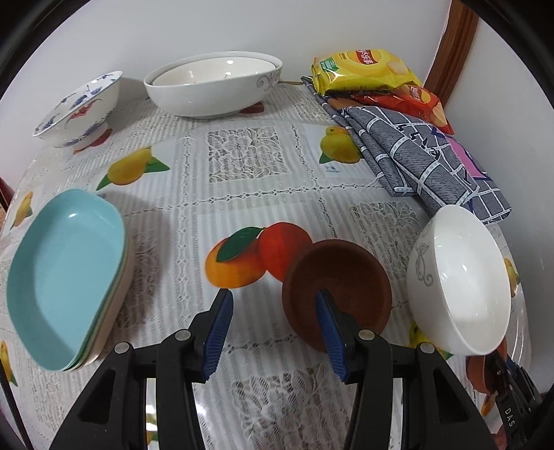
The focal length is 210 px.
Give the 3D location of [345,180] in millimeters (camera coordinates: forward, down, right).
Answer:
(210, -46, 70)

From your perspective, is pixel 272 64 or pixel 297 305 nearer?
pixel 297 305

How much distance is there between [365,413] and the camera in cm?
3.7

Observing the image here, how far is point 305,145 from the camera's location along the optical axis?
23.1 centimetres

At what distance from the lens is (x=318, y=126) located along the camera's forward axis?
0.25 meters

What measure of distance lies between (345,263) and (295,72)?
0.40 metres

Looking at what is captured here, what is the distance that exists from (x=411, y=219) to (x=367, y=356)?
6.91 inches

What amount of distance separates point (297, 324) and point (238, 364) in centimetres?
5.0

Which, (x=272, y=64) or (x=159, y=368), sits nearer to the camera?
(x=159, y=368)

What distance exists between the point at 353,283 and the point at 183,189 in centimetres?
16.4

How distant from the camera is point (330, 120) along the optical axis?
28.1 cm

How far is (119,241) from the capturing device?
0.375ft

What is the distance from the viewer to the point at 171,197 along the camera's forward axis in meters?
0.18

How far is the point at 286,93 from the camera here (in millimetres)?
318

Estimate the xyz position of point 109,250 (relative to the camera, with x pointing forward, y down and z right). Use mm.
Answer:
(127, 17, -129)

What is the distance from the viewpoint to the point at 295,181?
20.1 cm

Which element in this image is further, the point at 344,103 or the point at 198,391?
the point at 344,103
